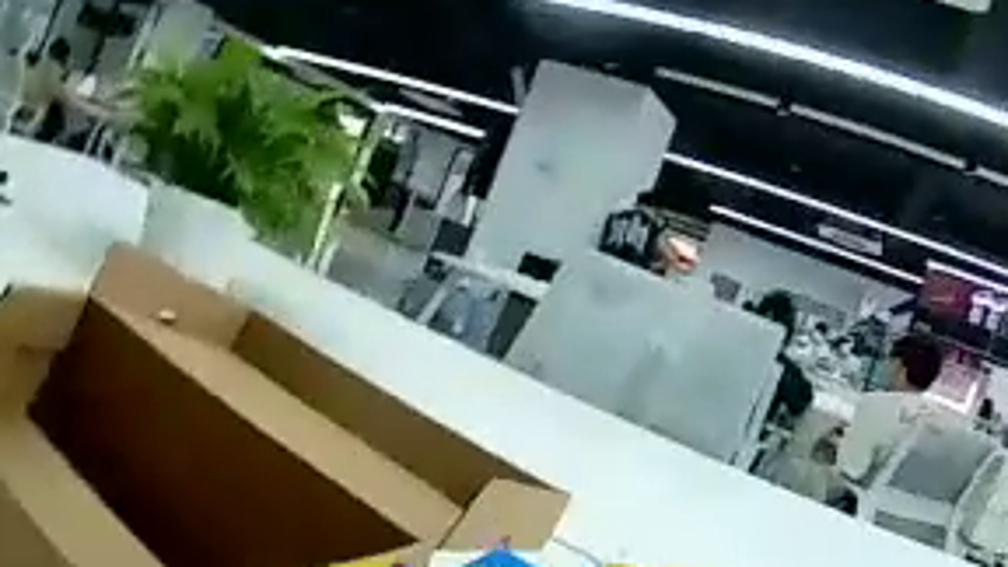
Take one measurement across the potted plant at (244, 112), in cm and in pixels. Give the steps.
Actual size ≈ 25.0 cm
Edges: (240, 39), (253, 235)
Size in the image = √((253 - 240)² + (235 - 39)²) = 196 px
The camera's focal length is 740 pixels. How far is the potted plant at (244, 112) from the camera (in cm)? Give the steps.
Distance from the camera = focal length · actual size / size in the image = 740 · 25.0 / 196 = 94.4 cm
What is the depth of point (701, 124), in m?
5.293
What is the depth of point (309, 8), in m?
5.265
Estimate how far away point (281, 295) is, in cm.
115.9
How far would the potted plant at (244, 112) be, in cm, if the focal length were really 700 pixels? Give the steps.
Distance from the camera = focal length · actual size / size in the image = 700 · 25.0 / 196 = 89.3 cm
